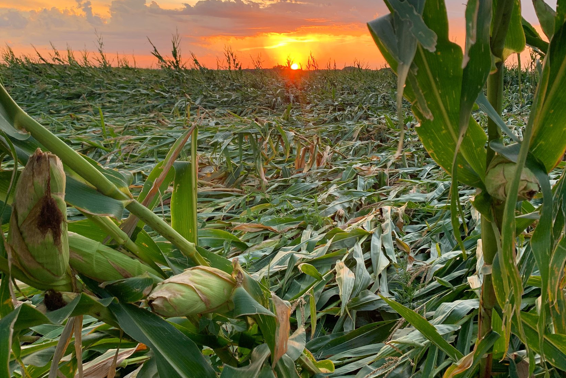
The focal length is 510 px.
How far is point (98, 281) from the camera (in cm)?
87.0
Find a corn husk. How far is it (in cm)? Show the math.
Location: (41, 221)
Endpoints: (38, 148), (44, 284)
Span in the image = sqrt((44 - 38)^2 + (284 - 148)^2) = 136 px
Actual span ≈ 19.0 cm
Distance from the camera = focal length * actual span / span in the image = 510 * 19.0 / 136 = 71.2 cm
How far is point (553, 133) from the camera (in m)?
0.842
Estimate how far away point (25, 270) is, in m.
0.736
